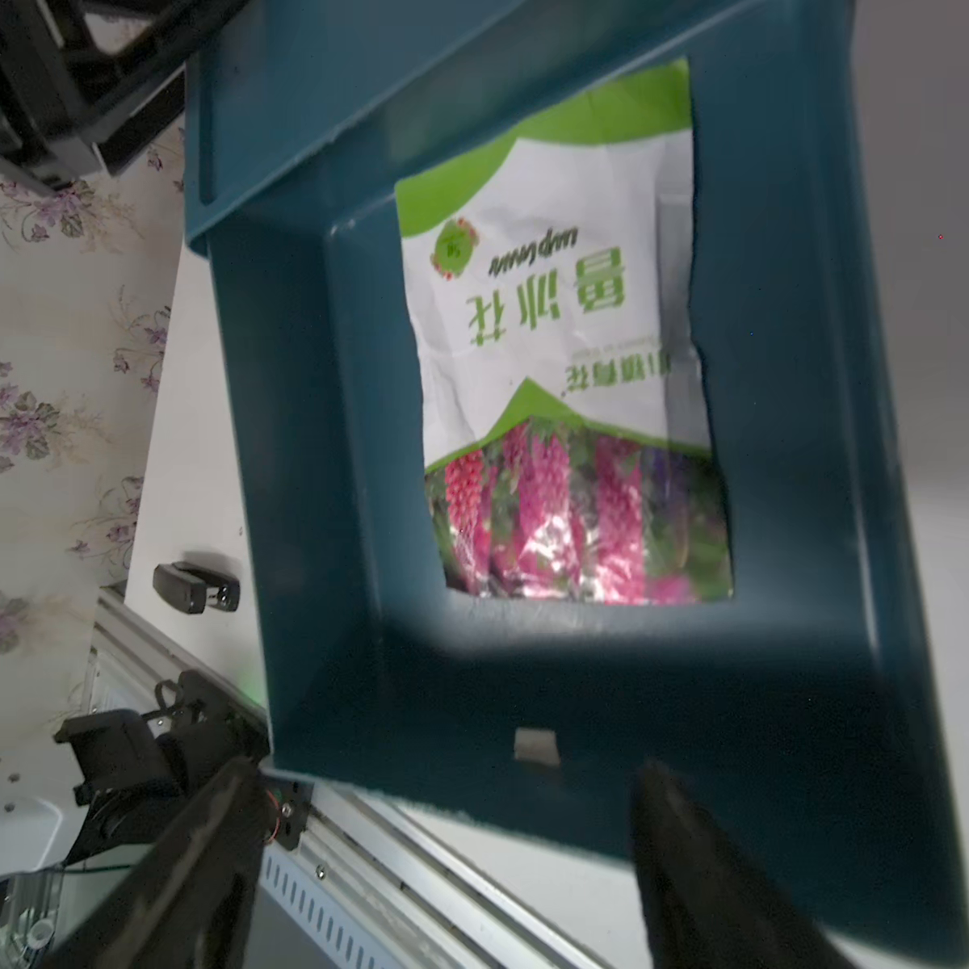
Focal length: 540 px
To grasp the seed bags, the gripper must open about 95 mm.
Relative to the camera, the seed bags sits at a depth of 176 mm.
